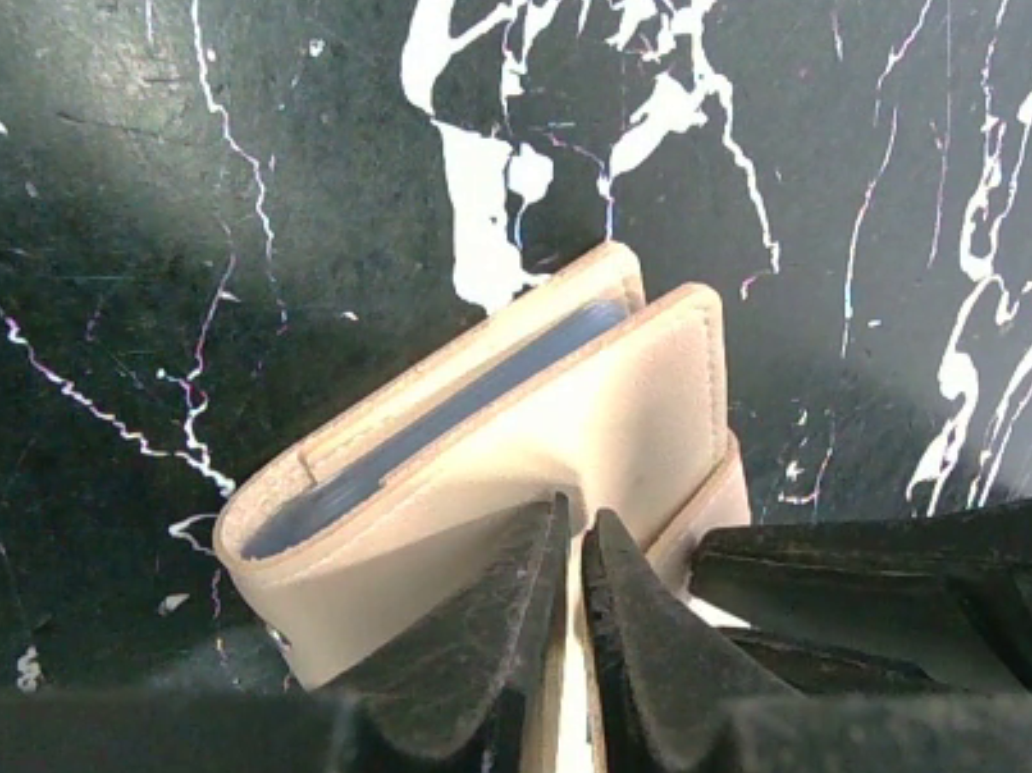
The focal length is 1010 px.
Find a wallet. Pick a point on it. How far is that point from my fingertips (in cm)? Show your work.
Where the fingertips would meet: pixel (568, 526), depth ≈ 14.9 cm
Wallet: pixel (585, 392), depth ≈ 13.8 cm
Forward = object depth − fingertip depth = 13.8 − 14.9 = -1.1 cm
Right of the fingertips ≈ 0.2 cm
Down from the fingertips ≈ -2.0 cm
Total distance = √(forward² + right² + down²) = √((-1.1)² + 0.2² + (-2.0)²) = 2.3 cm
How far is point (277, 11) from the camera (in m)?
0.104
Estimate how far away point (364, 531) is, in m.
0.123
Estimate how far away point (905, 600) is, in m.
0.143
